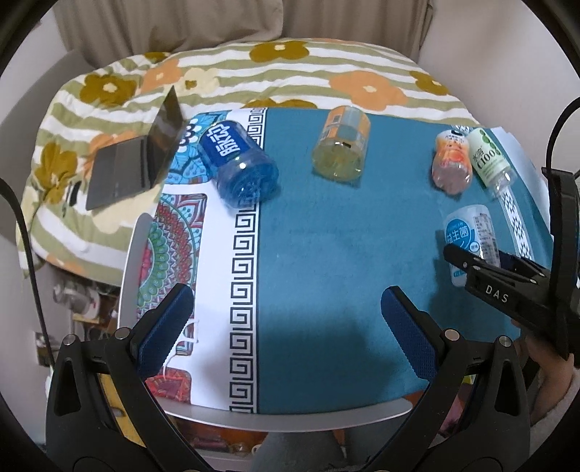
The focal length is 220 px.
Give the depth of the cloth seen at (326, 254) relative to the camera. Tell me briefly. Around 21.9 cm.
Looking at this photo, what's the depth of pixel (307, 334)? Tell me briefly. Pixel (307, 334) sits about 18.5 cm away.
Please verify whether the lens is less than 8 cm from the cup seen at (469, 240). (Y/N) N
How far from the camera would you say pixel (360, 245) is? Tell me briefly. 22.3 cm or so.
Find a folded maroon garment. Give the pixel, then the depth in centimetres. I don't see the folded maroon garment anywhere in the frame.
